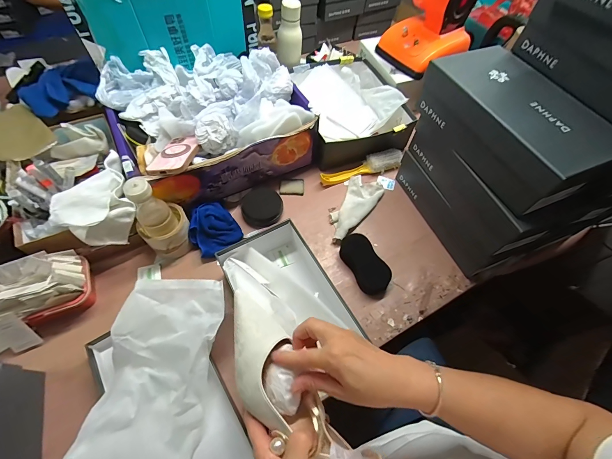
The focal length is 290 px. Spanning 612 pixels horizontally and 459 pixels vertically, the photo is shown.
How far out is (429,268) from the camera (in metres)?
0.631

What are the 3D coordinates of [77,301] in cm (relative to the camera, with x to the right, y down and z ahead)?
(-39.6, 12.5, 50.9)

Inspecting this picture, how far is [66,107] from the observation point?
666 mm

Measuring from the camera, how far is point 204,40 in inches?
25.52

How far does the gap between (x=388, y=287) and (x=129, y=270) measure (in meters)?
0.532

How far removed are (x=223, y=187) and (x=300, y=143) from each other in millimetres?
200

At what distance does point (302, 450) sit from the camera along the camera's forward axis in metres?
0.283

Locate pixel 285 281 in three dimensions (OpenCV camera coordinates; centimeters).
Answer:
(-3.6, 9.3, 52.2)

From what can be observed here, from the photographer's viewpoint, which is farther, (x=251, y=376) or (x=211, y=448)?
(x=211, y=448)

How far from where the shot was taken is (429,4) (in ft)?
2.403

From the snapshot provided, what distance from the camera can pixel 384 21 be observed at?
1.047 meters

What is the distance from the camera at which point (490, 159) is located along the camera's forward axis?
470 millimetres

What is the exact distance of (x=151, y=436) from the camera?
0.430m

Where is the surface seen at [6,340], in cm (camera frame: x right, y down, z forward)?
(-49.8, 18.4, 48.8)

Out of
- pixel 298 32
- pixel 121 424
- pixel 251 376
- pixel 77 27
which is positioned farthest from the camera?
pixel 298 32

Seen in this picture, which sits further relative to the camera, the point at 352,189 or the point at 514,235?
the point at 352,189

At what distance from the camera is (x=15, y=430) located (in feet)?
1.342

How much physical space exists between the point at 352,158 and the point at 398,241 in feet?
0.858

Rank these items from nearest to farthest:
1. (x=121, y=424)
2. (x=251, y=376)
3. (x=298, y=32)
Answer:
(x=251, y=376), (x=121, y=424), (x=298, y=32)

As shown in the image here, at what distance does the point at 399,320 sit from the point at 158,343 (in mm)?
428

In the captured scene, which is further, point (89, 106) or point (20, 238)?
point (89, 106)

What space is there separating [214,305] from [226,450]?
219 mm

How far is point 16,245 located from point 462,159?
0.791m
